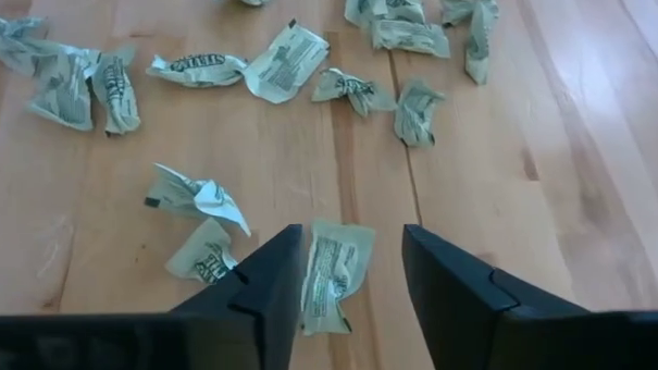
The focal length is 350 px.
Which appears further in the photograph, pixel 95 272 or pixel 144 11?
pixel 144 11

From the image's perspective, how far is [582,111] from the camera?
25.2cm

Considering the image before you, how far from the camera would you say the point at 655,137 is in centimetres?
25.5

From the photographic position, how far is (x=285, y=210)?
7.47 inches

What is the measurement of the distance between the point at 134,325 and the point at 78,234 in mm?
168

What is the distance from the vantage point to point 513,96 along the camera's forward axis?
0.246 m

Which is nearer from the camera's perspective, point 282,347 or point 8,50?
point 282,347

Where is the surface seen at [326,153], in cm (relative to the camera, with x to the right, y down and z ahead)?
(-0.1, -1.8, 20.6)

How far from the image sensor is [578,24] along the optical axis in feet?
0.941

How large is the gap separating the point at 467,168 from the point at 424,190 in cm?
3.4

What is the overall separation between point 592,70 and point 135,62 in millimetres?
322

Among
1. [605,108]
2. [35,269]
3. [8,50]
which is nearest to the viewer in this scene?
[35,269]

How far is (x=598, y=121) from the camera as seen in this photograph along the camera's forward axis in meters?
0.251

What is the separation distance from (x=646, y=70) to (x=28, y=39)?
16.65 inches

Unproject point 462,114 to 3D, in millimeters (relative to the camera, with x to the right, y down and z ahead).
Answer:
(88, -46, 233)

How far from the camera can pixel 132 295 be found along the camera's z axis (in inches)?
6.42

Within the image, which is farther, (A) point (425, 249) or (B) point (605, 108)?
(B) point (605, 108)

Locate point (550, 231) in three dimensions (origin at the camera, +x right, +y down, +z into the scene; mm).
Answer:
(133, 28, 213)

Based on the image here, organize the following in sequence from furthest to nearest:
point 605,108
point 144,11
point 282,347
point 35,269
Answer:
point 605,108 → point 144,11 → point 35,269 → point 282,347

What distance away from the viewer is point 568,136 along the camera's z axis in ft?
0.793

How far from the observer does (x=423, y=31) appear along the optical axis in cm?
24.2

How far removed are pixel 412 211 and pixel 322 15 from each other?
147mm

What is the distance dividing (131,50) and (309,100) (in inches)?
4.14
